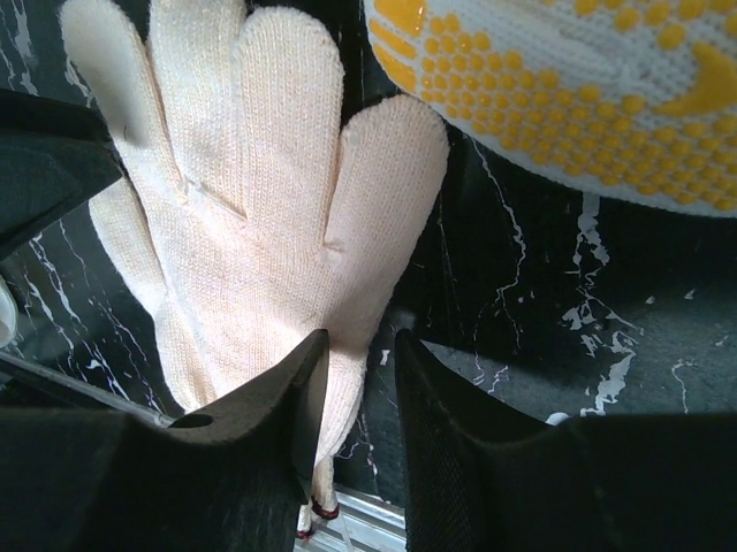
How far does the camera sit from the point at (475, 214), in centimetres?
It's roughly 12.3 centimetres from the lens.

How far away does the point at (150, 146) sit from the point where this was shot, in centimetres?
The depth is 14.8 centimetres.

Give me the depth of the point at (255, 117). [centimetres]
The point at (255, 117) sits about 12.5 centimetres away.

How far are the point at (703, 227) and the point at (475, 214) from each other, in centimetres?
About 5.1 centimetres apart.

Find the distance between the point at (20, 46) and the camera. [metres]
Depth: 0.181 metres.

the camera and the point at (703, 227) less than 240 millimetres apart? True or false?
true

